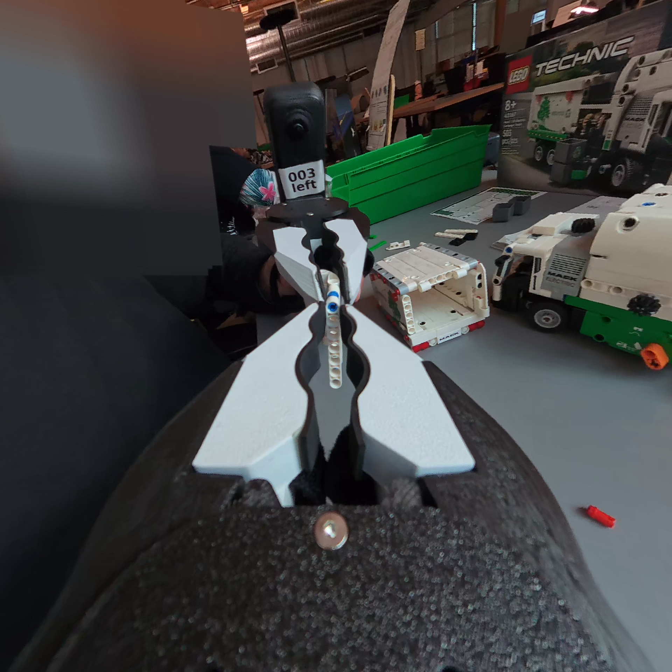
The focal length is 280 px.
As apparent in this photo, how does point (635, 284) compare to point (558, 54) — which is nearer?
point (635, 284)

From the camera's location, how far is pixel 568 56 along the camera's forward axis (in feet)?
1.22

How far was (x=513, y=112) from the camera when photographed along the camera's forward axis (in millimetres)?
464

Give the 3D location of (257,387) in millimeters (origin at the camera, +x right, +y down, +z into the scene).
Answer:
(-24, 16, 85)

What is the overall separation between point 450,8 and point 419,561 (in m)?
7.74

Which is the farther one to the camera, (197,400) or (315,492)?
(315,492)

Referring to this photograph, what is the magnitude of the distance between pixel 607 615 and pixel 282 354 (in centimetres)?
8.9

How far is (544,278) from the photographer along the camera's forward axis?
21.7 centimetres

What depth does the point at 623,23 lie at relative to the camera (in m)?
0.32

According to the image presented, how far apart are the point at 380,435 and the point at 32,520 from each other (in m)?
0.21

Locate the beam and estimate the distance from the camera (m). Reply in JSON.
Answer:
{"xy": [334, 349], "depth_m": 0.154}

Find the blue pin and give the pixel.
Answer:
(331, 307)

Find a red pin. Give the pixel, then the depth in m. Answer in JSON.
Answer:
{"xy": [600, 516], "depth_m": 0.138}

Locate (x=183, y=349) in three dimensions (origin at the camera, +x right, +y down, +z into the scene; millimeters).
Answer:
(-165, 14, 304)

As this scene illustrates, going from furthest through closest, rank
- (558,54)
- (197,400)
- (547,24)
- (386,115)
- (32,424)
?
(547,24) → (386,115) → (558,54) → (32,424) → (197,400)

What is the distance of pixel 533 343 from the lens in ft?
0.78

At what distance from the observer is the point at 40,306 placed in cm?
20.3

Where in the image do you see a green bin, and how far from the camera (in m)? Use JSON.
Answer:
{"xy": [411, 170], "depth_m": 0.527}

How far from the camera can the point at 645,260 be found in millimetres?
164

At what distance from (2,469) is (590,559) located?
297mm

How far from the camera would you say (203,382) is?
31.5 cm
